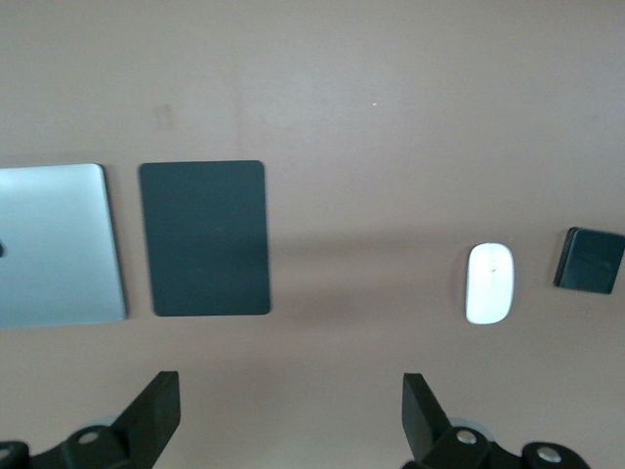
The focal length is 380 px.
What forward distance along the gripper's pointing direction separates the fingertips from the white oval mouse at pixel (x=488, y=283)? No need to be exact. 33 centimeters more.
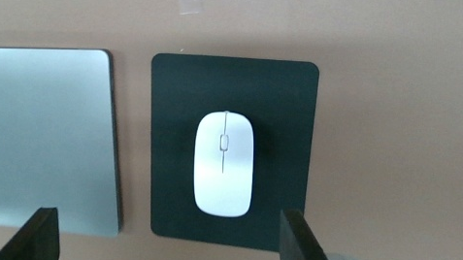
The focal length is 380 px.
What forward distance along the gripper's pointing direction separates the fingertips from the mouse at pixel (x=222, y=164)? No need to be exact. 20 centimeters more.
